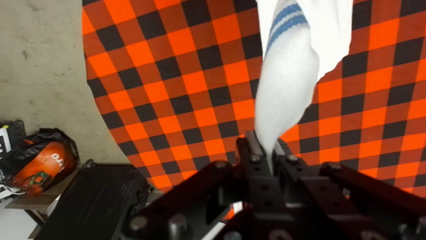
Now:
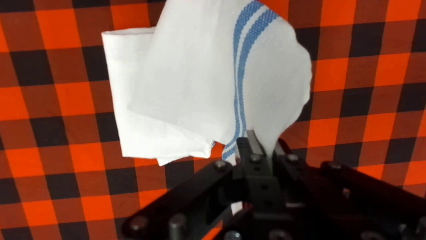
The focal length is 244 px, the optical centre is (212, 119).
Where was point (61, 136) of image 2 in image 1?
[218, 60]
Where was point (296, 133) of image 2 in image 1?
[413, 25]
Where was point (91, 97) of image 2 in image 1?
[238, 25]
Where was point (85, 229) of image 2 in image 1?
[235, 127]
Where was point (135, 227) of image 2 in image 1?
on the gripper
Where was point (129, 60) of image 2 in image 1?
out of view
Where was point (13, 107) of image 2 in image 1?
[186, 43]
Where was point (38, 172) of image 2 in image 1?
[203, 89]
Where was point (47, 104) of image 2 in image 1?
[208, 37]
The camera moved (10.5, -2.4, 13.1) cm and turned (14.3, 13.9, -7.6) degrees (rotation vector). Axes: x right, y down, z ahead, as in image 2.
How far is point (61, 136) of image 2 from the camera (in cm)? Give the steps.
Same point in image 1: (218, 60)
Lens distortion: small
Corrected for the turn = (218, 60) rotated by (-14.3, -13.9, 7.6) degrees = (162, 119)
Parallax in x = 162 − 61 = 101 px
Pixels from centre = 162 − 212 = -50 px
Depth = (focal length × move right − pixels from centre × move ahead) / parallax = (244 × 10.5 − (-50) × 13.1) / 101 = (2562 − (-655)) / 101 = 3217 / 101 = 31.9 cm
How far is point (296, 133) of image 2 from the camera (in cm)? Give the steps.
Same point in image 1: (413, 25)
Lens distortion: small
Corrected for the turn = (413, 25) rotated by (-14.3, -13.9, 7.6) degrees = (327, 117)
Parallax in x = 327 − 296 = 31 px
Pixels from centre = 327 − 212 = 115 px
Depth = (focal length × move right − pixels from centre × move ahead) / parallax = (244 × 10.5 − 115 × 13.1) / 31 = (2562 − 1506.5) / 31 = 1055.5 / 31 = 34.0 cm
